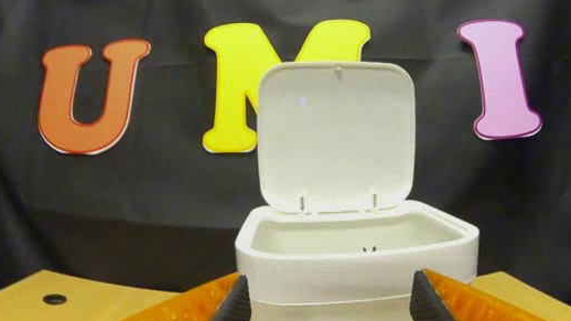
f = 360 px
Estimate depth: point (474,260). In inches, please. Answer: Maybe 8.4 inches.
How much farther from the camera is point (115,249) than point (343,111)? In inches, please. Answer: Just about 10.6 inches.
Say how far point (117,182) is from point (217,276). In inches, please. Answer: Approximately 11.1 inches.
Checking: how far is point (474,260) from point (115,249)? In inches, please. Answer: Roughly 25.8 inches.
What's the depth to point (217,276)? In inches, please. Answer: Depth: 25.1 inches.
